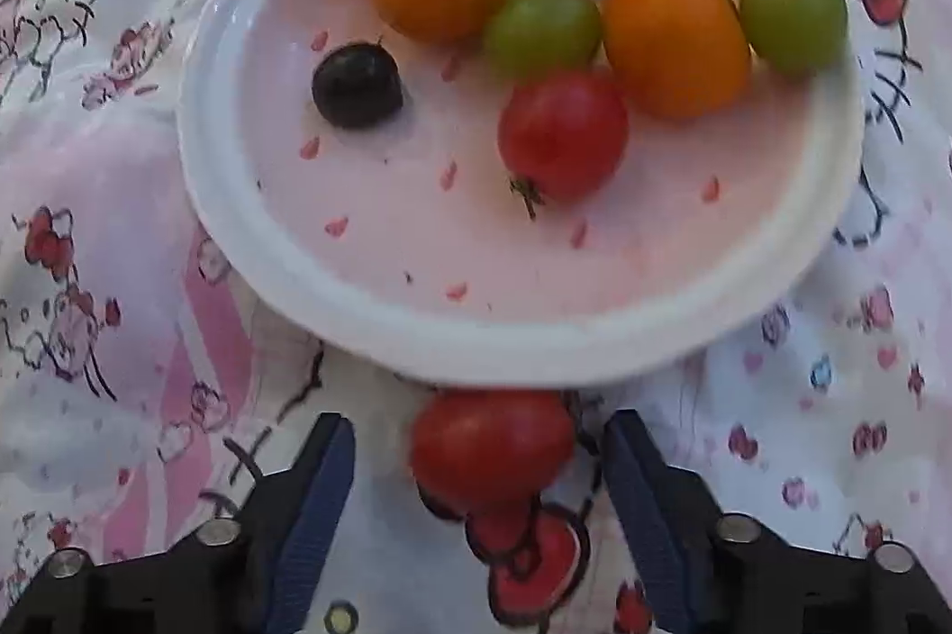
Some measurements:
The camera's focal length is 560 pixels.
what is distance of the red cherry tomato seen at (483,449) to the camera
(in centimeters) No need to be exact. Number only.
11
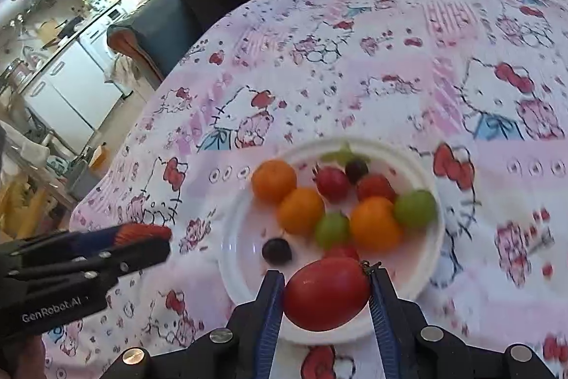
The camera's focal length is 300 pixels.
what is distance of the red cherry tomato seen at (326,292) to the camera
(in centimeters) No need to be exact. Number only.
11
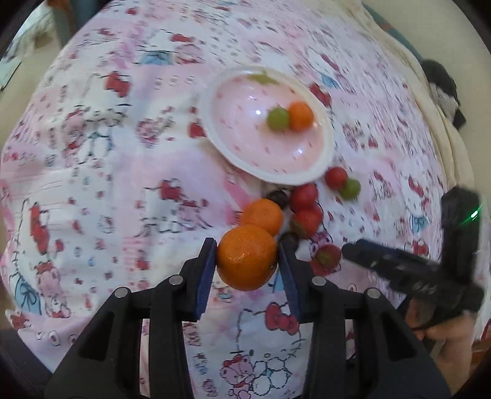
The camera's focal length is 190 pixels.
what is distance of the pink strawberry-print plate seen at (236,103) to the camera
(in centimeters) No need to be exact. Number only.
24
